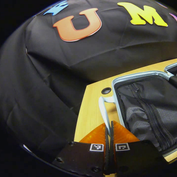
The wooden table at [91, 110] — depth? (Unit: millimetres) 311 millimetres.
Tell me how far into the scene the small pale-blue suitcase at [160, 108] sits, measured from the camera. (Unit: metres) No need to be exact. 0.13 metres.
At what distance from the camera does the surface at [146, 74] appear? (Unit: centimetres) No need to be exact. 24 centimetres.
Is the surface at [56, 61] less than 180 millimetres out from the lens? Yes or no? No.
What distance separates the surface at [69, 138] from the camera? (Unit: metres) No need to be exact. 0.48 metres.
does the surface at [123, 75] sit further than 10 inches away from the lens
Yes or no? Yes.
